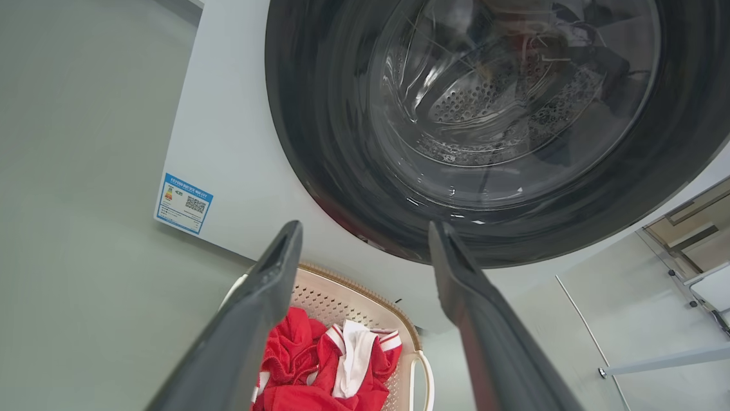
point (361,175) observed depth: 0.39 m.
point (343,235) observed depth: 0.48 m.
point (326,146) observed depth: 0.36 m.
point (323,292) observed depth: 0.49 m.
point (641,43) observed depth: 0.29 m.
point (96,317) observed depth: 0.41 m.
